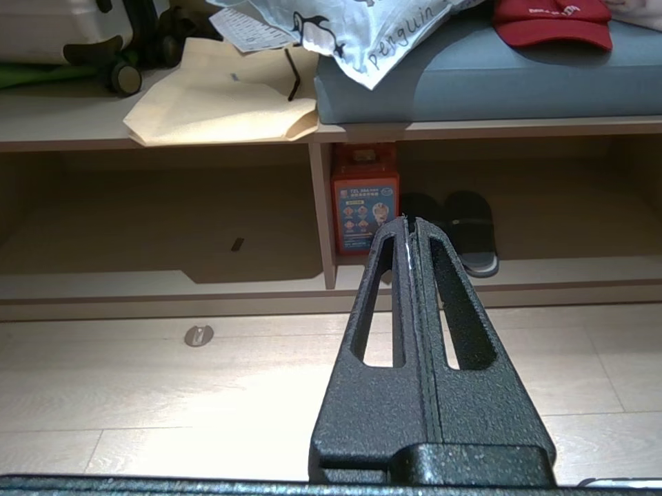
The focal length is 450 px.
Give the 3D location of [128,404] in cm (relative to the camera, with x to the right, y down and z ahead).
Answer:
(-37.5, 29.3, 86.3)

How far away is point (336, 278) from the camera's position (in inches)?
37.63

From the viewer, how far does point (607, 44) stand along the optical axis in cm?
63.0

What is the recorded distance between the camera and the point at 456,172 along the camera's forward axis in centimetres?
122.5

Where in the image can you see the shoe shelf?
(583, 270)

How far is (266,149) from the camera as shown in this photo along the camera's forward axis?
1.278 meters

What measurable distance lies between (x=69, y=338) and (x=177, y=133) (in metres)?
0.573

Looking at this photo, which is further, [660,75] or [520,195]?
[520,195]

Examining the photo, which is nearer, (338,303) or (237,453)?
(237,453)

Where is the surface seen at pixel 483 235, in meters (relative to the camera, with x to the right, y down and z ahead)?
(0.340, -0.029, 0.979)

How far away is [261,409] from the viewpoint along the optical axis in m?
0.828

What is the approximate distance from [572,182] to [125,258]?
1.136m

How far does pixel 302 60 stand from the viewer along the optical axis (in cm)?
90.4

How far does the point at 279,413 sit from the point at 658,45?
876 millimetres

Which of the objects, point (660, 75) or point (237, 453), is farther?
point (237, 453)

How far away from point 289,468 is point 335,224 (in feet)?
1.556

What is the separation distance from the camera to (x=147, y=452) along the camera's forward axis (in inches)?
31.04

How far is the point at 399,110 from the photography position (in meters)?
0.693
